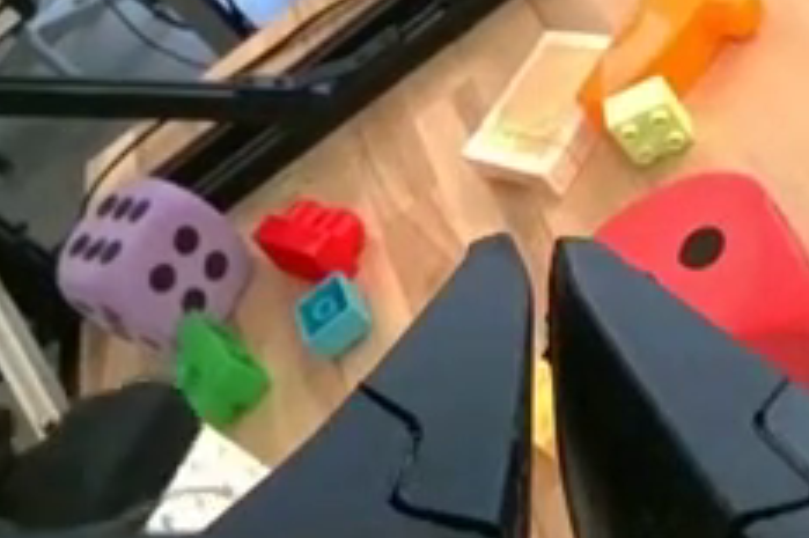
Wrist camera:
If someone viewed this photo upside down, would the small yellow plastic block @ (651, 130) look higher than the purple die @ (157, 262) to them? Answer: no
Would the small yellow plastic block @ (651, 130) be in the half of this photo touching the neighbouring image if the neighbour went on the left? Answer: no
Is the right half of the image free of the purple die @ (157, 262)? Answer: yes
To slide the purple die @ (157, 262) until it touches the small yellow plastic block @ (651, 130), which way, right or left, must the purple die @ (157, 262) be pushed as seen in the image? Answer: right
